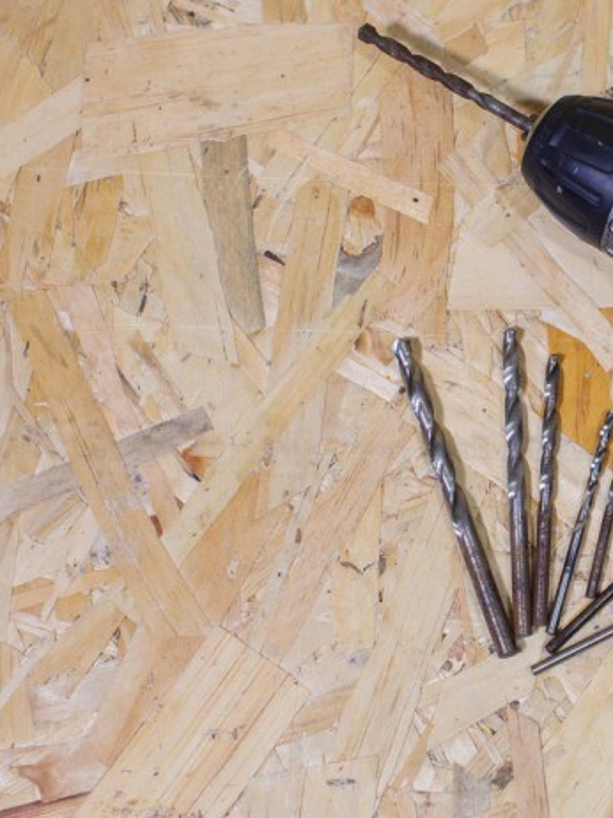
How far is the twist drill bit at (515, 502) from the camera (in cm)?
66.7
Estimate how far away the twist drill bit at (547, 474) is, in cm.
66.9
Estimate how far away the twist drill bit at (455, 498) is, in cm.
66.4
